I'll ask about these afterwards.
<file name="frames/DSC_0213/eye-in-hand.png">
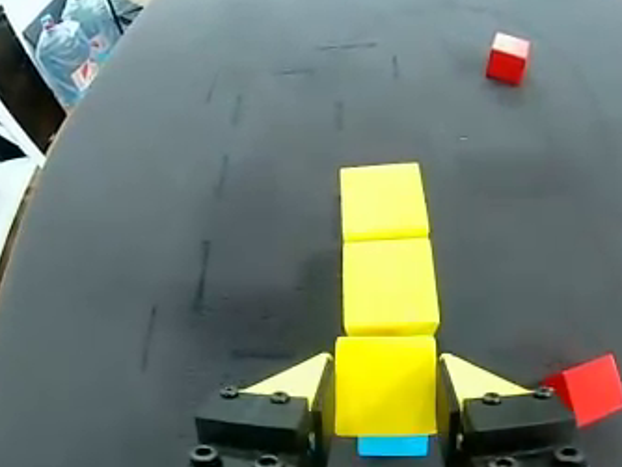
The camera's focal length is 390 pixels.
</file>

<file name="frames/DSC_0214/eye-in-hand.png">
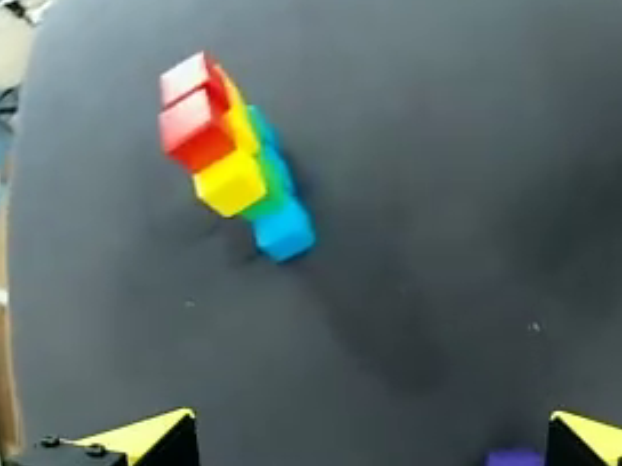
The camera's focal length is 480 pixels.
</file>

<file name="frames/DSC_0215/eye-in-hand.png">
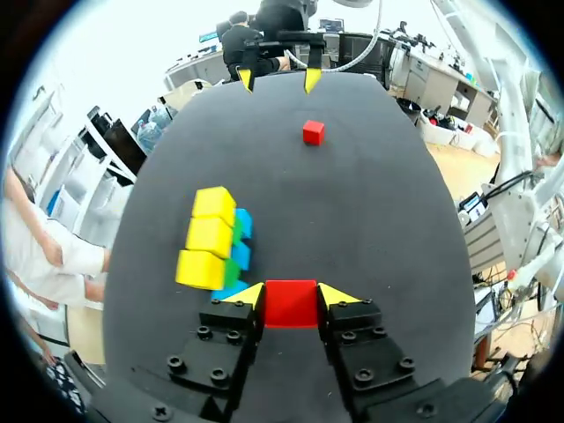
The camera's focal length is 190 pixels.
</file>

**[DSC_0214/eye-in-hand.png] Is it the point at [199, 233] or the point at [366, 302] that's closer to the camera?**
The point at [366, 302].

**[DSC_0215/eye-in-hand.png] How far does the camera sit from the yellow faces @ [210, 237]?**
Looks like 15.0 cm.

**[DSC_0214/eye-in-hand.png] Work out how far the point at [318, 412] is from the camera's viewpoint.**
I'd say 28.7 cm.

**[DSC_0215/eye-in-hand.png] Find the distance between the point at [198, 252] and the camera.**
Roughly 14.3 cm from the viewpoint.

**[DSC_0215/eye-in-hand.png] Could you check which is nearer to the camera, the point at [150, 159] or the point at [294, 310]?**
The point at [294, 310] is nearer.

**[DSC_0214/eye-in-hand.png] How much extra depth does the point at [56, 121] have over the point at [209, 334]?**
Around 19.5 cm, I think.

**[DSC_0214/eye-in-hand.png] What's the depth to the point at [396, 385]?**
The point at [396, 385] sits about 27.5 cm away.

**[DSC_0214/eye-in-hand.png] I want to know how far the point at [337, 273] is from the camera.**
31.7 cm or so.

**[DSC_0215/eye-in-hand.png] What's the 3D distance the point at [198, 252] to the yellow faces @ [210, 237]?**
Somewhere around 1.7 cm.

